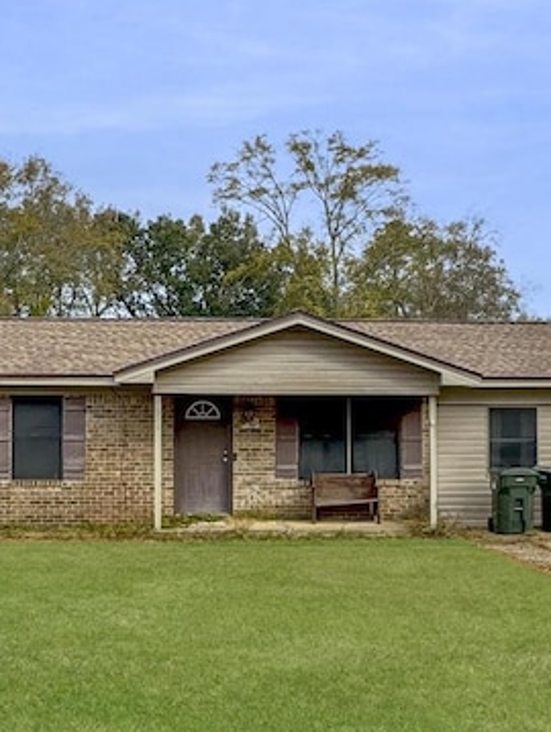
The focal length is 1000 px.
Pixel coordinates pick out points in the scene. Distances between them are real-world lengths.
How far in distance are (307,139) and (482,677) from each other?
3010cm

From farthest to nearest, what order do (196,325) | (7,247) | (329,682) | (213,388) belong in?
(7,247)
(196,325)
(213,388)
(329,682)

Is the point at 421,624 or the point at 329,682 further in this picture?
the point at 421,624

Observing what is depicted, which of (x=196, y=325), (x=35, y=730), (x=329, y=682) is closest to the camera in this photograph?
(x=35, y=730)

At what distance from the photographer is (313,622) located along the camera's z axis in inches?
344

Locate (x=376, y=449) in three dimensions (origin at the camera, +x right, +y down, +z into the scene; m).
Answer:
(1.78, 1.50, 17.89)

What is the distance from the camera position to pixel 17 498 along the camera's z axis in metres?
17.0

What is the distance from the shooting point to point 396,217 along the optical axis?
35566 mm

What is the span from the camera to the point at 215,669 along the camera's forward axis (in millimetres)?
6904

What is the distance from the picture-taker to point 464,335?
20566mm

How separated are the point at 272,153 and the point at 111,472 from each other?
68.2 feet

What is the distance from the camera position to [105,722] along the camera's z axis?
221 inches

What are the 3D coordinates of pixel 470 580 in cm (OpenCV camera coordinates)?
(223, 247, 1151)

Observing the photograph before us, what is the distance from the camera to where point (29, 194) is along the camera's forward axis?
38258 millimetres

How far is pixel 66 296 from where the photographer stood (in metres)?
38.0

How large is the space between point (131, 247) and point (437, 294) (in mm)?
12265

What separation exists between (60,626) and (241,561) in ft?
16.2

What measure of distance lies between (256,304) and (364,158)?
6.57m

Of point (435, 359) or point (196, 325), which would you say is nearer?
point (435, 359)

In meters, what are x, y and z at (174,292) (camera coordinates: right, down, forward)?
(-3.96, -2.83, 39.08)

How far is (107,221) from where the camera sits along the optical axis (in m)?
39.4

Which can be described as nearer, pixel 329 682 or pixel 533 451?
pixel 329 682

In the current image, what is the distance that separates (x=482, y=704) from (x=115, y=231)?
34.5 m
